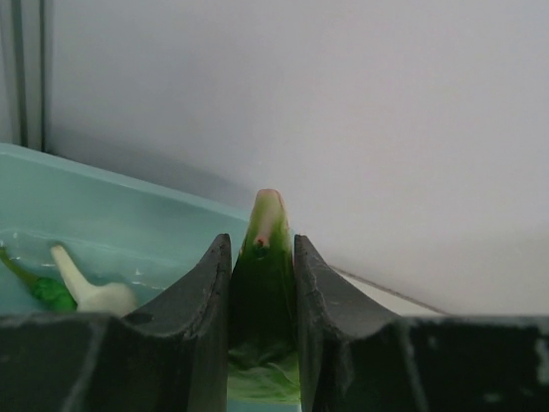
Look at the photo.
how about pixel x=442, y=191, is it farther than 20 centimeters from the camera -> Yes.
How far is pixel x=89, y=213 from pixel x=202, y=39? -> About 19.0 centimeters.
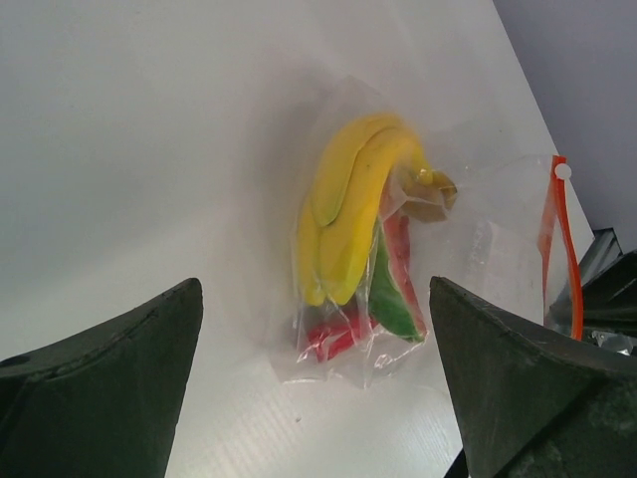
how about pixel x=505, y=73, is it farther than 20 centimeters from the camera -> Yes.
How far is pixel x=431, y=420 from pixel x=75, y=114? -> About 36.2 centimeters.
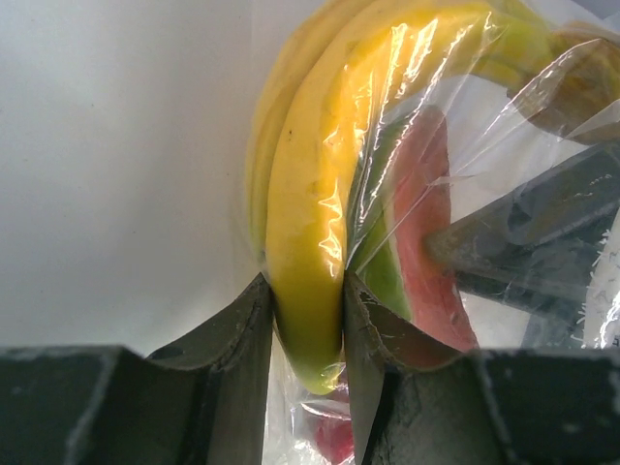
how about pixel x=283, y=275, is it farther than 20 centimeters from the camera -> No.
How far is pixel x=218, y=294 from pixel x=195, y=220? -> About 3.3 centimeters.
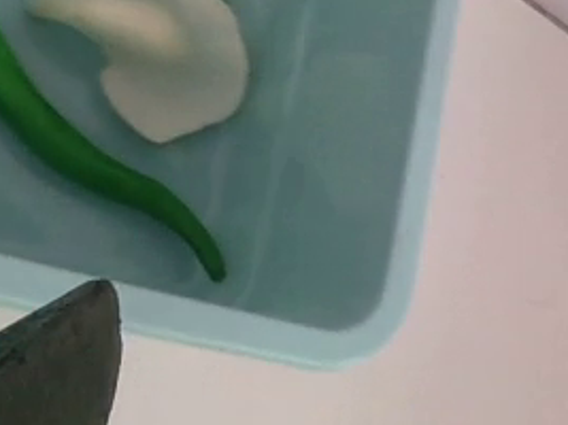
how about pixel x=424, y=132, is it farther than 20 centimeters from the camera -> Yes.
How far is pixel x=403, y=341 from pixel x=386, y=179? -> About 17.3 centimeters.
